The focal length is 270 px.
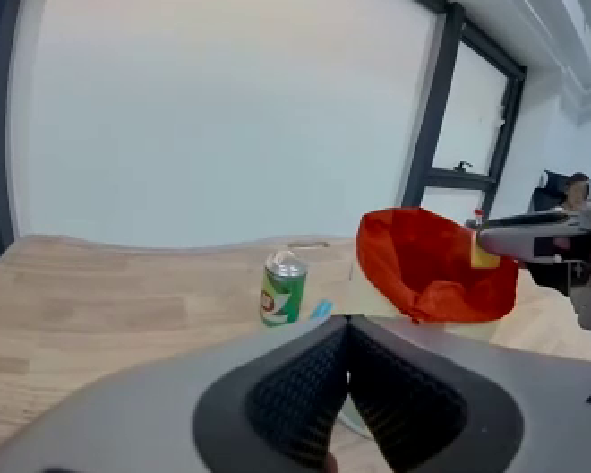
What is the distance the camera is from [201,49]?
716 mm

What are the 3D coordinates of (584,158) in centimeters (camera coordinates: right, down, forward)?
(249.8, -57.1, 149.0)

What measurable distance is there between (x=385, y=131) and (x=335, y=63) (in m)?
0.394

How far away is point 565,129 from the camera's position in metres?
1.368

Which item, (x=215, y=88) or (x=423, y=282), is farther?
(x=215, y=88)

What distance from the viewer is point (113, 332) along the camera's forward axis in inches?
14.60

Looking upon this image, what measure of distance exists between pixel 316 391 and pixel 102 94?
3.124 feet

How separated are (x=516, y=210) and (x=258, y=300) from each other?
1903mm

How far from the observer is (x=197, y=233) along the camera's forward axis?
3.263 feet

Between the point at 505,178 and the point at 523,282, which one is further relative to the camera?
the point at 505,178

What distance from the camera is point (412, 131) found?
117.2 cm

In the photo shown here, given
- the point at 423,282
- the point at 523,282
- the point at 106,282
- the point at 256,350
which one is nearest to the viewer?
the point at 256,350

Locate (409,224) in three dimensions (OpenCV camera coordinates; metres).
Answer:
(0.144, -0.012, 0.326)

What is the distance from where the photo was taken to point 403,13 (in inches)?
34.16

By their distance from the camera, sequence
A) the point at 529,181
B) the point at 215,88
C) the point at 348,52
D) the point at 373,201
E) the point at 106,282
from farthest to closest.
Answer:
1. the point at 529,181
2. the point at 373,201
3. the point at 348,52
4. the point at 215,88
5. the point at 106,282

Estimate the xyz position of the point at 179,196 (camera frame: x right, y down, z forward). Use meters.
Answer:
(-0.398, -0.128, 0.911)

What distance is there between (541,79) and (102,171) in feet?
8.005

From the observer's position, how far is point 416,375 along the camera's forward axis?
7.2 centimetres

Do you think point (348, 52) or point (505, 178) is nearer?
point (348, 52)

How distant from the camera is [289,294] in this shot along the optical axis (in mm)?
408

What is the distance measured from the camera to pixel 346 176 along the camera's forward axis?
1.132 metres

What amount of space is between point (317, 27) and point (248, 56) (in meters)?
0.288

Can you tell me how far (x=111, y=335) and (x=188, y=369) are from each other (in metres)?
0.383
